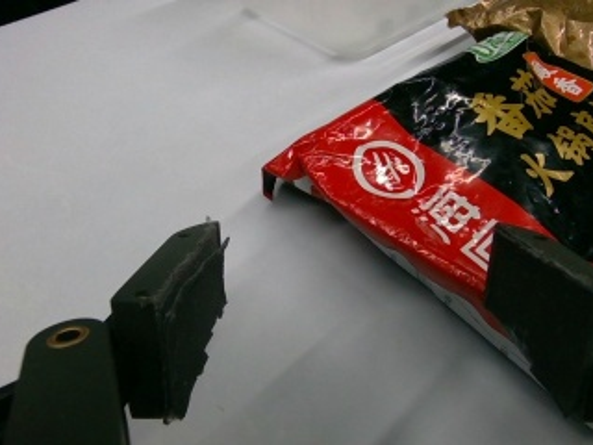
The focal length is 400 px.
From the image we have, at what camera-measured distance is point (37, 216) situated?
185mm

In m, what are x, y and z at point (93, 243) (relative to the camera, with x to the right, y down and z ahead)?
(-0.083, 0.009, 0.171)

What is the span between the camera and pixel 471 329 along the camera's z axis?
128 mm

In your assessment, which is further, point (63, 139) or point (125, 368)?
point (63, 139)

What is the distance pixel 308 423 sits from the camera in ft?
0.382

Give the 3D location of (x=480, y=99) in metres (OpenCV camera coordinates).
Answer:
(0.072, -0.048, 0.151)

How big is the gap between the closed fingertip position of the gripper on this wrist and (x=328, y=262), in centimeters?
4.0

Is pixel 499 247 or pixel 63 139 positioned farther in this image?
pixel 63 139

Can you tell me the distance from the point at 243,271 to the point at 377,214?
2.20 inches

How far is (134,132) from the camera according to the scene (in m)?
0.218

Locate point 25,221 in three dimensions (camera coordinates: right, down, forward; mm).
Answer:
(-119, 0, 183)

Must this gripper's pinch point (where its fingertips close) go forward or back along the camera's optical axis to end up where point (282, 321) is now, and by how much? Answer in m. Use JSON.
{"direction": "forward", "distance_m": 0.025}

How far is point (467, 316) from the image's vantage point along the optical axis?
0.120 m

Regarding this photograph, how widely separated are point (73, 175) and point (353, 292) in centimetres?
14.9

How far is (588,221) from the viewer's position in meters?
0.123

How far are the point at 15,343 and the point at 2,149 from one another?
12.5 cm

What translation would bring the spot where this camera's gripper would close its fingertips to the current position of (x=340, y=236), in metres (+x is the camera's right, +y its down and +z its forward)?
(0.001, -0.002, 0.046)

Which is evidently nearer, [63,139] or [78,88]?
[63,139]

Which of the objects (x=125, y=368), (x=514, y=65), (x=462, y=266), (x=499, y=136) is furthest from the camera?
(x=514, y=65)

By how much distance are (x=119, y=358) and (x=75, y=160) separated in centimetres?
16.9

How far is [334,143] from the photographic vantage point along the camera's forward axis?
0.145 metres

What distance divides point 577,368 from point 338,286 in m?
0.085

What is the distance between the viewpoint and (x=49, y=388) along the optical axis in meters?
0.056

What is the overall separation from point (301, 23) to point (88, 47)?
0.494 feet

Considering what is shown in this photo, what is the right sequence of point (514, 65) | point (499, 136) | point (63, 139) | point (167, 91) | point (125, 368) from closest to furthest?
point (125, 368), point (499, 136), point (514, 65), point (63, 139), point (167, 91)

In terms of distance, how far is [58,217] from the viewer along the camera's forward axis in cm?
18.3

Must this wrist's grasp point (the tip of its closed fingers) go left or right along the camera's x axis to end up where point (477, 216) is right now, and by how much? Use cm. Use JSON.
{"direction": "right", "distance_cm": 4.2}
